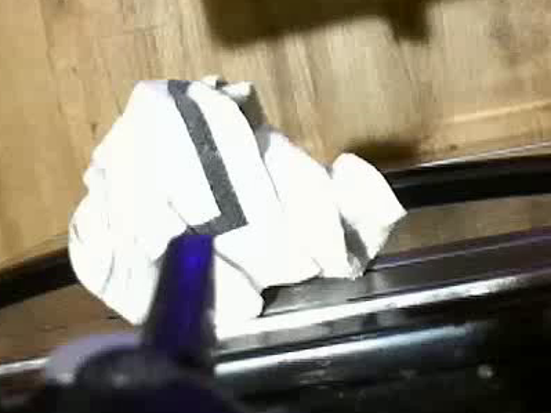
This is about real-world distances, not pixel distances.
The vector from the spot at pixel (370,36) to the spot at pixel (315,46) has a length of 0.08 meters.
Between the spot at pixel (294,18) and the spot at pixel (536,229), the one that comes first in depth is the spot at pixel (536,229).
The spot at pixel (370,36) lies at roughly 1.44 meters from the camera.
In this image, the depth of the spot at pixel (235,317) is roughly 0.56 meters.
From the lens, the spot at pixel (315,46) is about 1.46 meters away.
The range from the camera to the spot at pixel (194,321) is 0.13 meters.
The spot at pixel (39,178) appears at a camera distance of 1.54 meters.
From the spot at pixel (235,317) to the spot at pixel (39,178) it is 1.04 meters.
